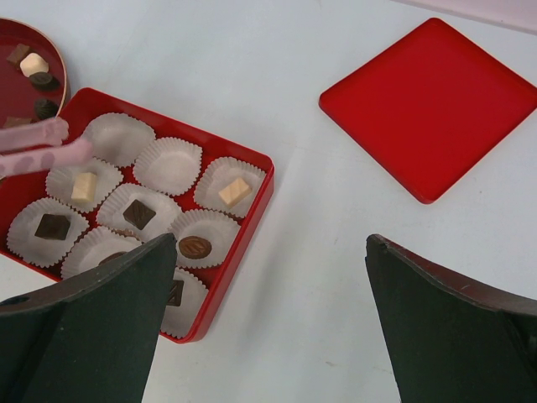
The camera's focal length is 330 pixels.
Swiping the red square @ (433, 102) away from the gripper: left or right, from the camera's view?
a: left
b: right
b: right

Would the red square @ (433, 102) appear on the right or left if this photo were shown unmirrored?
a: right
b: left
a: right

